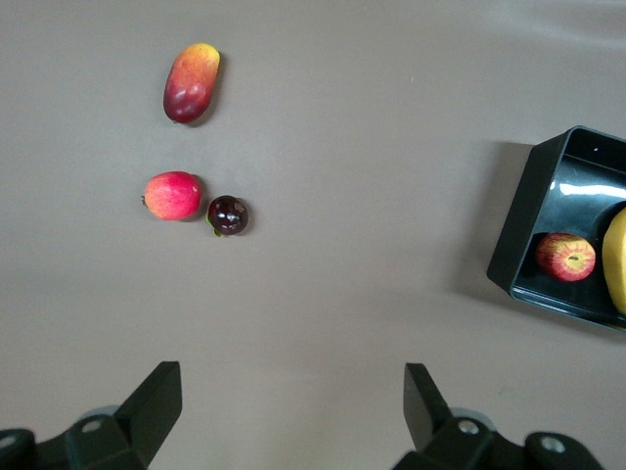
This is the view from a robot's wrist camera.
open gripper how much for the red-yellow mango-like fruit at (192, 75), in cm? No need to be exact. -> about 6 centimeters
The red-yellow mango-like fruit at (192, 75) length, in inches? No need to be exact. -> about 5 inches
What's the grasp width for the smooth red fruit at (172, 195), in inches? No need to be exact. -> about 3 inches
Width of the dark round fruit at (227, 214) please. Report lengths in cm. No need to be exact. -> about 6 centimeters
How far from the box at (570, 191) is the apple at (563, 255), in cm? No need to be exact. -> about 12 centimeters
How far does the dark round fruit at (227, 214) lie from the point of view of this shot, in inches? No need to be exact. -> about 22 inches
